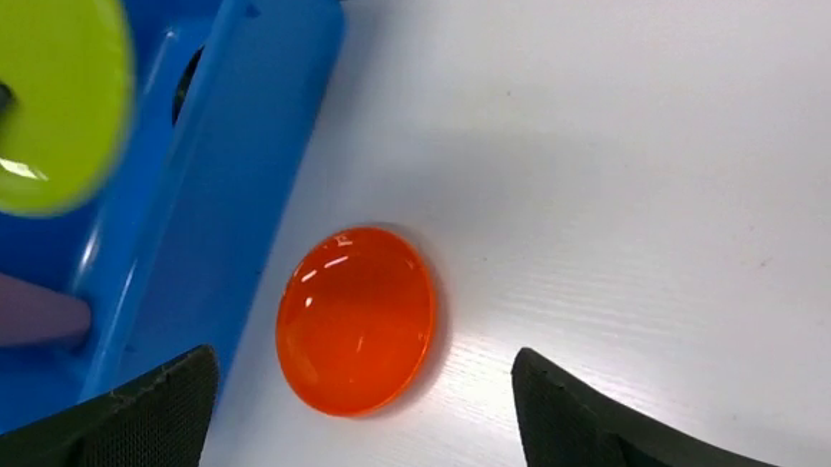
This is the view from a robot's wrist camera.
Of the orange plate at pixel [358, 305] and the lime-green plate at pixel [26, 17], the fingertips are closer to the lime-green plate.
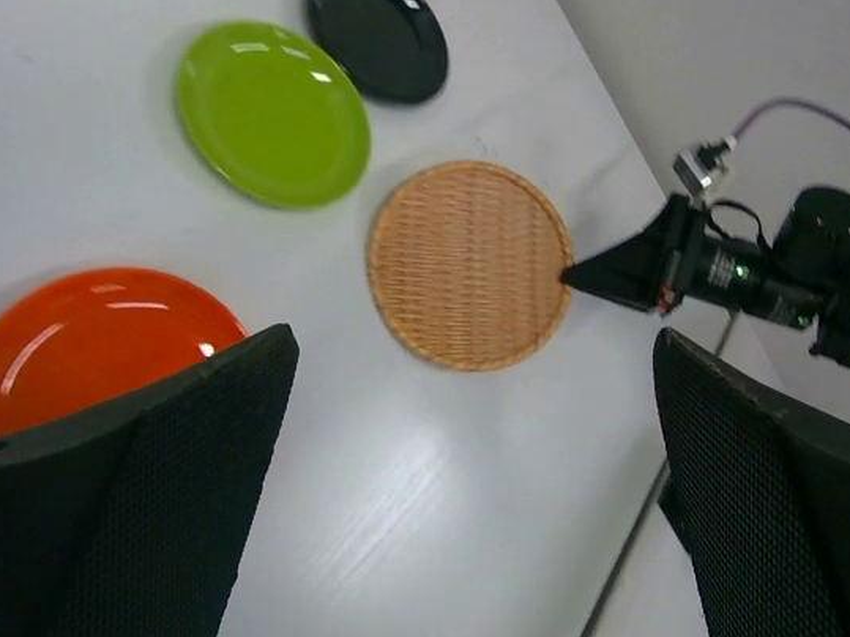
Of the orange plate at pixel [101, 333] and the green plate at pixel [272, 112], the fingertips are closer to the orange plate.
